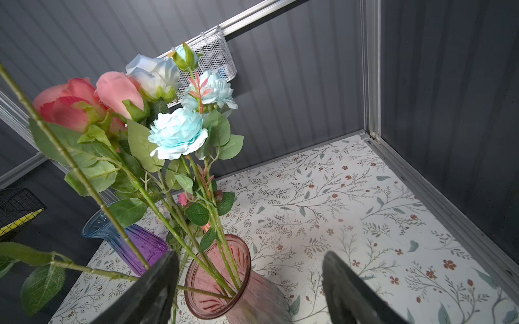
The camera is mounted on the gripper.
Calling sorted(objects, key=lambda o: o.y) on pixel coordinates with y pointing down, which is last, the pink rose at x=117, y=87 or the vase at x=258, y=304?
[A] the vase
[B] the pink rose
A

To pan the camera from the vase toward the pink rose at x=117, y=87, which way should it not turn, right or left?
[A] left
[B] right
B

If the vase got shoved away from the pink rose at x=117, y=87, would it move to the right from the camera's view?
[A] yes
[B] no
A

